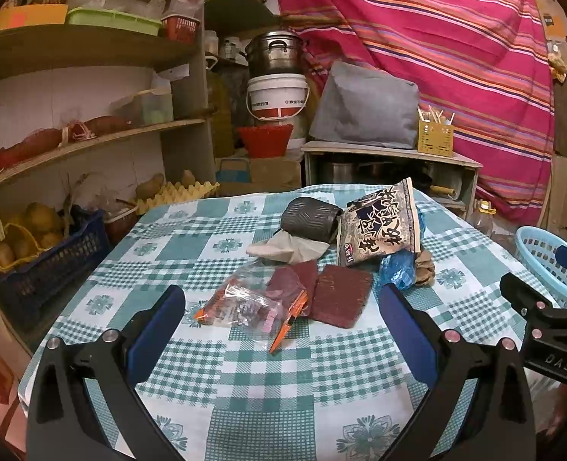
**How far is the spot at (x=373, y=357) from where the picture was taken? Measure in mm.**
Approximately 182 millimetres

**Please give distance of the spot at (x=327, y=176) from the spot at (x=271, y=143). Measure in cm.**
Approximately 29.9 centimetres

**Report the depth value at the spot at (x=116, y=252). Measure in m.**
Approximately 0.365 metres

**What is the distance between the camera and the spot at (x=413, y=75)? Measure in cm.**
Approximately 86.7 centimetres

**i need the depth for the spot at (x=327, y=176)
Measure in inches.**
Approximately 40.1 inches

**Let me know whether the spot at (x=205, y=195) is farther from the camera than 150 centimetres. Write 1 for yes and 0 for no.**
0

